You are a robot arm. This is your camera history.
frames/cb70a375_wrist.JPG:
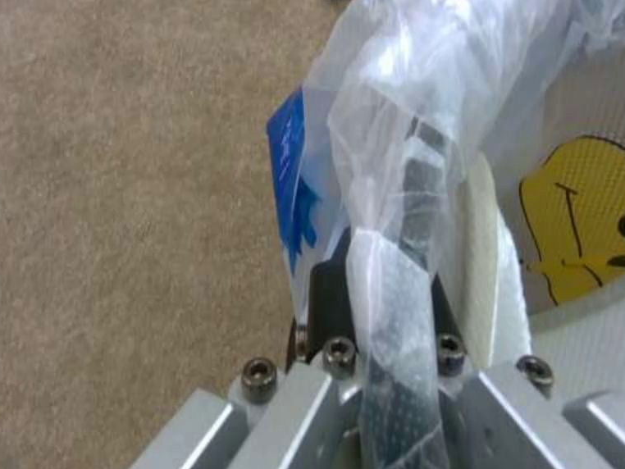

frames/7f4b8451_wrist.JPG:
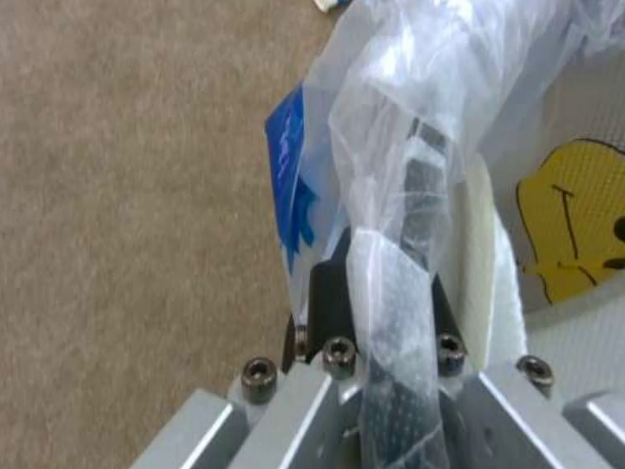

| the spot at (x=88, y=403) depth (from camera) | 36.0 cm. |
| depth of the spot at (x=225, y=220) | 43.2 cm. |
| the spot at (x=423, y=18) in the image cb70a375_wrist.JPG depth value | 11.9 cm. |
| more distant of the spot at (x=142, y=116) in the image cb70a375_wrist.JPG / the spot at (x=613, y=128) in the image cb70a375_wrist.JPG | The spot at (x=142, y=116) in the image cb70a375_wrist.JPG. |
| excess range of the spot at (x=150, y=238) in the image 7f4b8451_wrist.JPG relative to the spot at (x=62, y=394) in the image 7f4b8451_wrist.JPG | 5.6 cm. |
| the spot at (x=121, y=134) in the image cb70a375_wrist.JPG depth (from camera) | 44.5 cm. |
